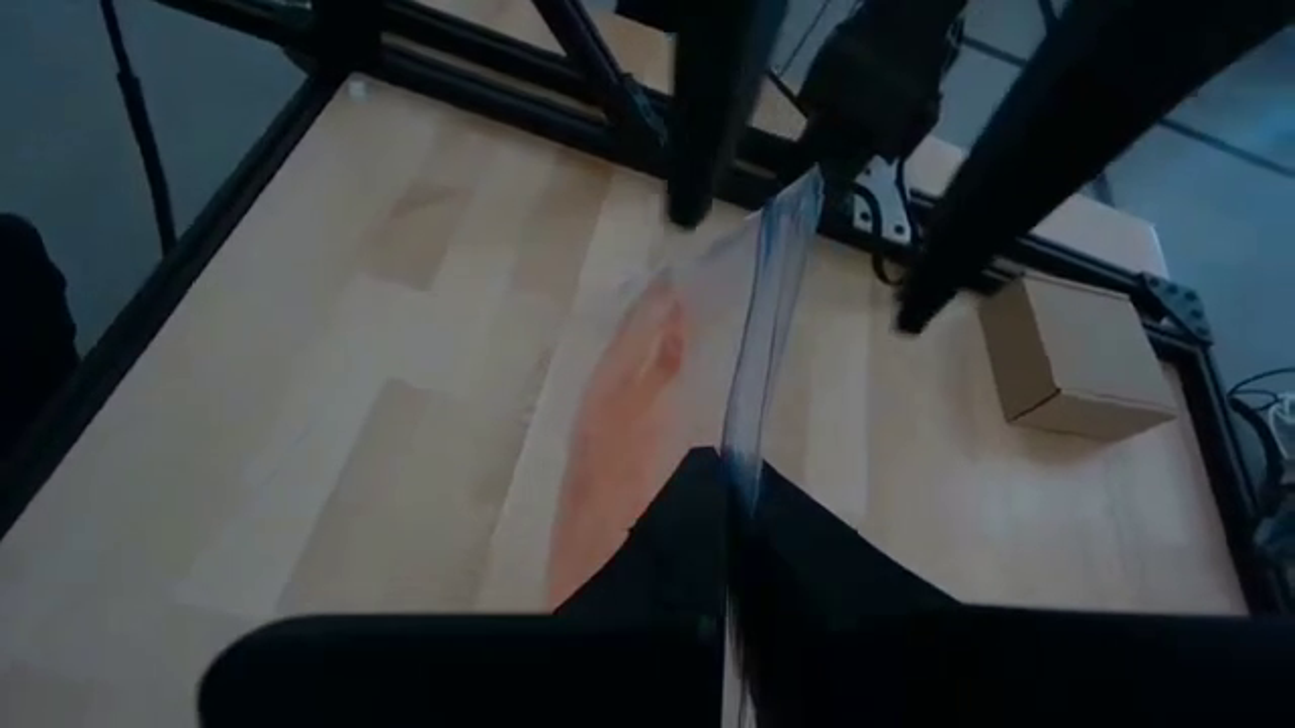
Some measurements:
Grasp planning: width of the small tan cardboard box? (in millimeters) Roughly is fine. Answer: 119 mm
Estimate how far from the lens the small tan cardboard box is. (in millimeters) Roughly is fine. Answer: 453 mm
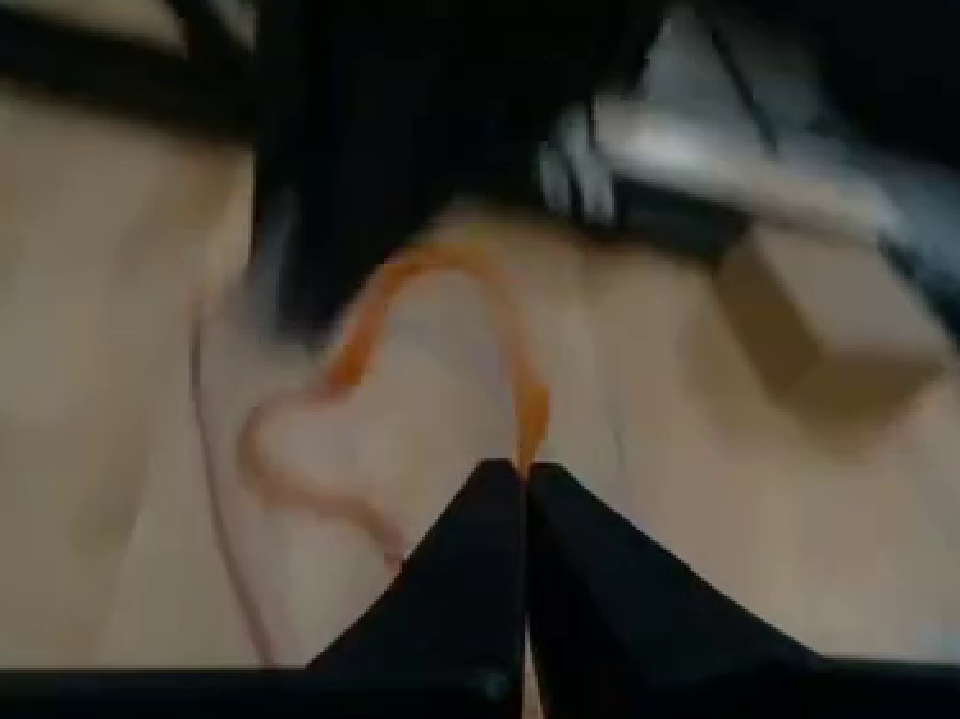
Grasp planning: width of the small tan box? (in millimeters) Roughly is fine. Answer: 137 mm
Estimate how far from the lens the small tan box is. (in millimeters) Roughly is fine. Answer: 466 mm
